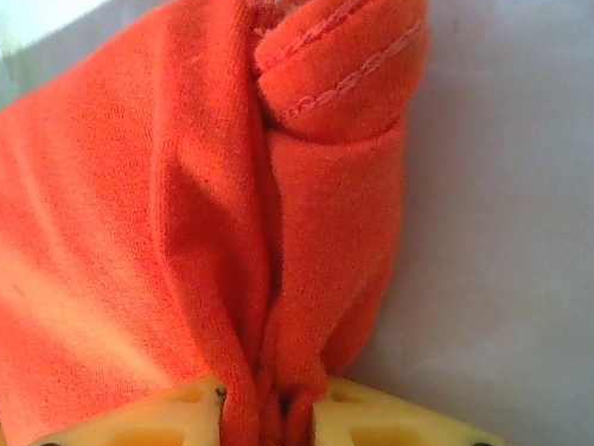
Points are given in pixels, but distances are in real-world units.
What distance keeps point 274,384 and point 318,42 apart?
51 mm

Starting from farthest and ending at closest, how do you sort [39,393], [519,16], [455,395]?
1. [39,393]
2. [455,395]
3. [519,16]

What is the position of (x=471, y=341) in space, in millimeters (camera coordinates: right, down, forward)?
(28, 19, 78)

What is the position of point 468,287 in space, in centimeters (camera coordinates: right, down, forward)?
(2.7, 1.0, 7.6)

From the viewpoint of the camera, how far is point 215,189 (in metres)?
0.070

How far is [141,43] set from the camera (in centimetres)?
8.4

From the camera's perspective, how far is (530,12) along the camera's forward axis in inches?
2.42

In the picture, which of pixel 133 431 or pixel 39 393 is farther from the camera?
pixel 39 393

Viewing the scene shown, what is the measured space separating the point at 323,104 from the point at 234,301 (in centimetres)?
3.4

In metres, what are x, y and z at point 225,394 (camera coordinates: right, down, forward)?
(-0.012, 0.028, 0.077)

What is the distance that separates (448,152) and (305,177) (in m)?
0.023

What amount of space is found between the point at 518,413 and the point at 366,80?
58 millimetres

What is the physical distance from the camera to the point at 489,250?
0.239ft

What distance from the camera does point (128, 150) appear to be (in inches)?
3.54

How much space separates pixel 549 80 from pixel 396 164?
2.2 centimetres

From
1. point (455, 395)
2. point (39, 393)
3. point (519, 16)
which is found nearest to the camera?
point (519, 16)

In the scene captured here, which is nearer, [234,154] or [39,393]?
[234,154]

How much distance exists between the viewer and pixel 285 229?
0.226 feet

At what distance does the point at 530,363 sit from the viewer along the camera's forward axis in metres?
0.073

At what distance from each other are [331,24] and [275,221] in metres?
0.029

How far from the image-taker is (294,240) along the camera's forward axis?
2.70 inches

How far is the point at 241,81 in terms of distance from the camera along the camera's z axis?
66 mm

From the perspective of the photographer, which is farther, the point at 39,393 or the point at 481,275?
the point at 39,393
